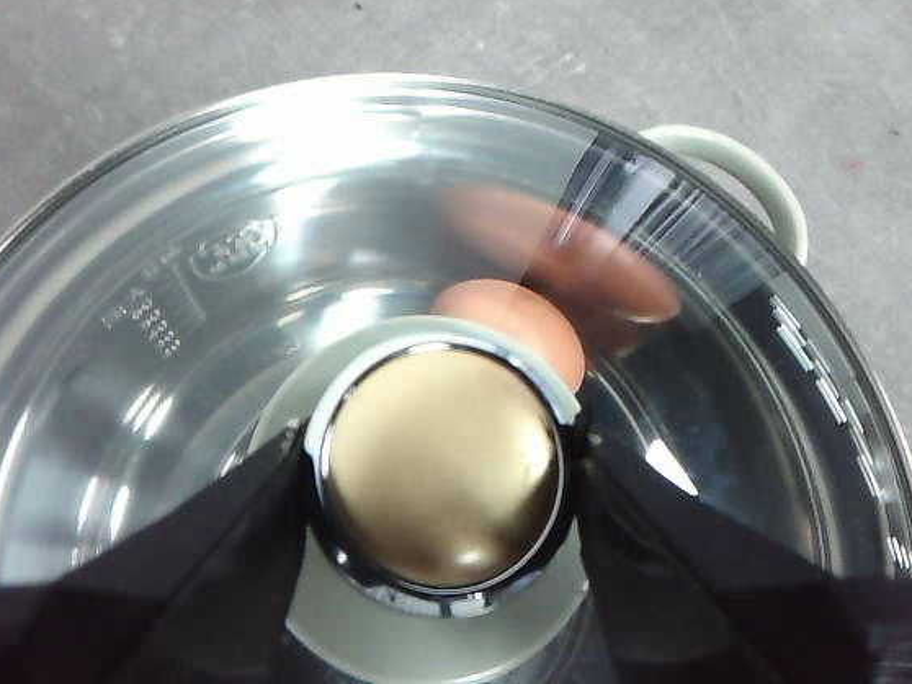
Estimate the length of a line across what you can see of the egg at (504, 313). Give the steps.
Real size ≈ 4.8 cm
Edge pixels: (454, 285), (584, 358)
Size in the image = √((584 − 454)² + (358 − 285)²) = 149 px
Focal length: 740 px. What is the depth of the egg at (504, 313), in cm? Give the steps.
Distance = focal length × real size ÷ size in the image = 740 × 4.8 ÷ 149 = 23.8 cm
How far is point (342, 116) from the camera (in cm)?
21.6
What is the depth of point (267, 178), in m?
0.212
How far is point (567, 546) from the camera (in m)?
0.119
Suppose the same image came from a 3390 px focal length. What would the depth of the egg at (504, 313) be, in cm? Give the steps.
Distance = focal length × real size ÷ size in the image = 3390 × 4.8 ÷ 149 = 109.2 cm
